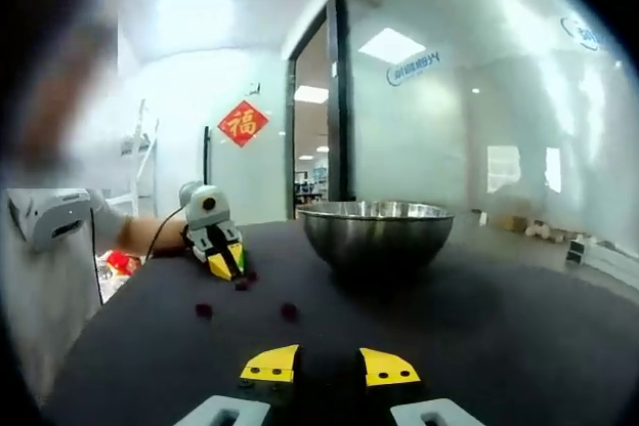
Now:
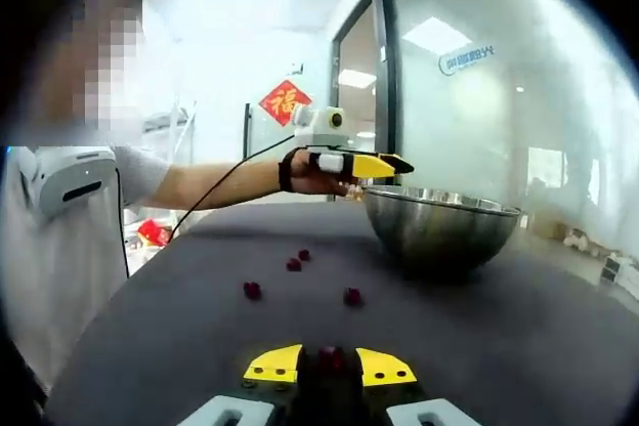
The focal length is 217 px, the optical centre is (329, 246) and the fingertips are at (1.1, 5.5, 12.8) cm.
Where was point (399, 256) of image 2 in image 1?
[341, 268]
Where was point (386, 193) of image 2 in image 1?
[317, 213]
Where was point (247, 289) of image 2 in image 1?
[199, 310]
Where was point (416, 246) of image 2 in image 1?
[352, 258]
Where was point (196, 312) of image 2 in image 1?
[158, 333]
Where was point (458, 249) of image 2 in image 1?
[396, 255]
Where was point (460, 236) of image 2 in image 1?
[395, 244]
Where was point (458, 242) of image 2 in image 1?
[394, 249]
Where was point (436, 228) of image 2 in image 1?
[369, 240]
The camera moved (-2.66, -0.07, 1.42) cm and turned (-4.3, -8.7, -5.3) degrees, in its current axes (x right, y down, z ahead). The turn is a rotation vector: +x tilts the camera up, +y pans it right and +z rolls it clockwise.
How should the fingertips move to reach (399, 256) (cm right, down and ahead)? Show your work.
Match in image 1: (341, 268)
Lens distortion: too large to triangulate
Depth ≈ 22.4 cm
Right of the camera ≈ 7.6 cm
Down from the camera ≈ 1.1 cm
Offset = (right, down, depth) − fingertips = (7.6, 1.1, 22.4) − (1.1, 5.5, 12.8) = (6.5, -4.4, 9.6) cm
Between the fingers? no
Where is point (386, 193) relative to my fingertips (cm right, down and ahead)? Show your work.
Match in image 1: (317, 213)
Lens distortion: too large to triangulate
Depth ≈ 18.9 cm
Right of the camera ≈ 5.2 cm
Down from the camera ≈ -4.9 cm
Offset = (right, down, depth) − fingertips = (5.2, -4.9, 18.9) − (1.1, 5.5, 12.8) = (4.1, -10.4, 6.1) cm
Between the fingers? no
